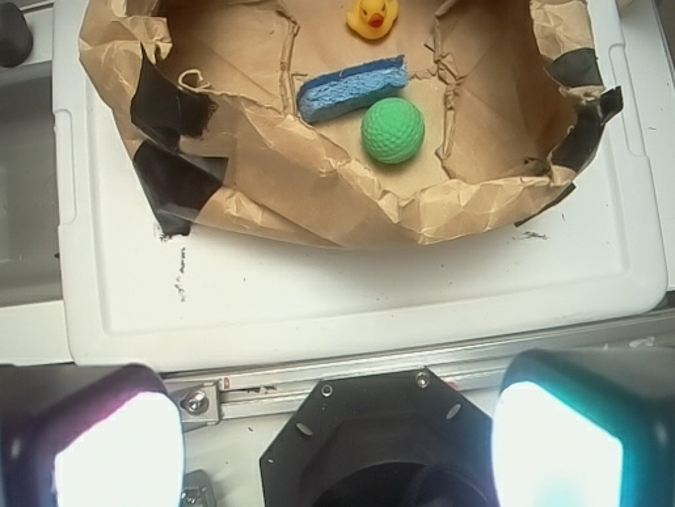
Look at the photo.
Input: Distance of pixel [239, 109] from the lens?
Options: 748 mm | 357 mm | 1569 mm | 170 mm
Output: 170 mm
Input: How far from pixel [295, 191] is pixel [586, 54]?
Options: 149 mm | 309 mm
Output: 149 mm
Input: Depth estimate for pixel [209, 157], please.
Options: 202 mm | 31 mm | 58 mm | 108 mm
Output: 202 mm
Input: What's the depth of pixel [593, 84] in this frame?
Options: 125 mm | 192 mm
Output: 192 mm
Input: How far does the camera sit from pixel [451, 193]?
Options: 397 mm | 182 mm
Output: 182 mm
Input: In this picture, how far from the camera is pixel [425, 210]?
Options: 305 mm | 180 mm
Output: 180 mm
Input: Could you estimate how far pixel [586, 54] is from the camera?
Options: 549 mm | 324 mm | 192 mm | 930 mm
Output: 192 mm
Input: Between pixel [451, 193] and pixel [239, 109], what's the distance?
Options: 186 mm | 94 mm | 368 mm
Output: 94 mm
